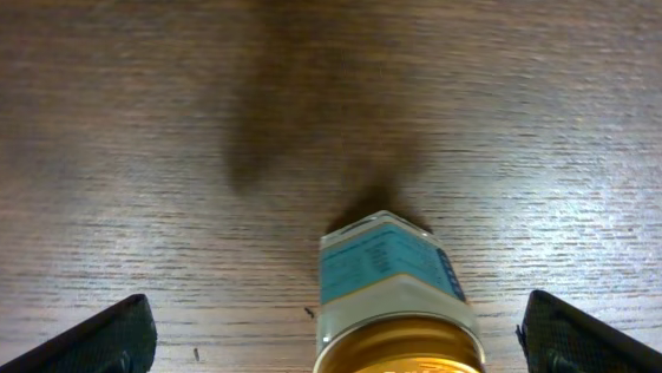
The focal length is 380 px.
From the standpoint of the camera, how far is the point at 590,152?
0.113 m

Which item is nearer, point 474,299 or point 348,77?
point 348,77

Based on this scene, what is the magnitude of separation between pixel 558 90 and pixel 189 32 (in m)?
0.100

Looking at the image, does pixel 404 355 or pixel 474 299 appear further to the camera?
pixel 474 299

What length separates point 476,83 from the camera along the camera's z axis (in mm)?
103

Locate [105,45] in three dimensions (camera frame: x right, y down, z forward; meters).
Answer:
(-0.058, -0.036, 0.098)

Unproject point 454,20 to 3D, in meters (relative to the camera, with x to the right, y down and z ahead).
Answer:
(0.032, -0.042, 0.096)

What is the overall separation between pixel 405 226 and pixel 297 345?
0.230ft

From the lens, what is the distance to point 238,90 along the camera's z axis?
103 millimetres

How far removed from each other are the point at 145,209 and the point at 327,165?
0.058 metres

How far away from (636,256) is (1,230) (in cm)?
21.3

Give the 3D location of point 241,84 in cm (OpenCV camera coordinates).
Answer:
(-2.4, -2.7, 10.2)

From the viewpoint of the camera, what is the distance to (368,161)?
0.369 ft

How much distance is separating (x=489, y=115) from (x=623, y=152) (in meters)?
0.046

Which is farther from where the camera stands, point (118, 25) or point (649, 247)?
point (649, 247)

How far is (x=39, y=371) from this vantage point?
0.063m

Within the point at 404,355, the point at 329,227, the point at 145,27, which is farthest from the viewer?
the point at 329,227

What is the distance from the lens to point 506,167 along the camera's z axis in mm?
114

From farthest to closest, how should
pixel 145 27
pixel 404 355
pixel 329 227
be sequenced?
pixel 329 227, pixel 145 27, pixel 404 355

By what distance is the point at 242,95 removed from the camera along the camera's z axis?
0.103m

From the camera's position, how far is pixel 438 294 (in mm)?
89

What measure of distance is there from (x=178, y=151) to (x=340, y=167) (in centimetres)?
4.7

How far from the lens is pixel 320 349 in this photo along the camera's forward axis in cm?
8.7
